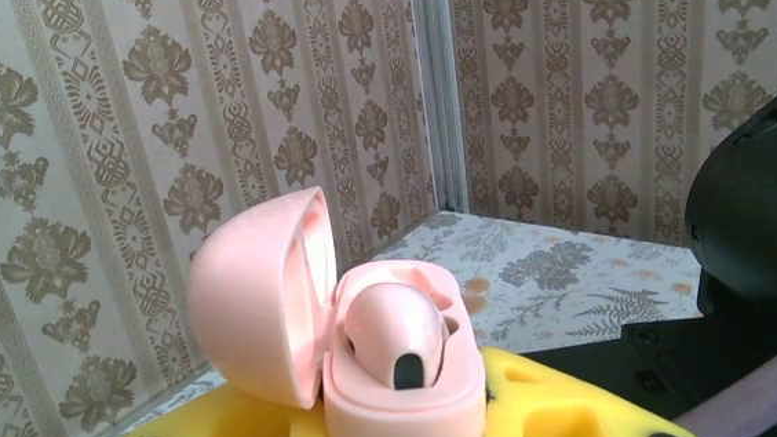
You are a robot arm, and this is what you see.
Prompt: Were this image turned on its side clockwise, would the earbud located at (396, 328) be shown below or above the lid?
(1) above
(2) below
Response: 2

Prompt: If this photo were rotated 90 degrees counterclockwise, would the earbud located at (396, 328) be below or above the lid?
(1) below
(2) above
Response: 2

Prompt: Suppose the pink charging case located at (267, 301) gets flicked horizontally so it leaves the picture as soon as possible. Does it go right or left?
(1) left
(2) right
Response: 1

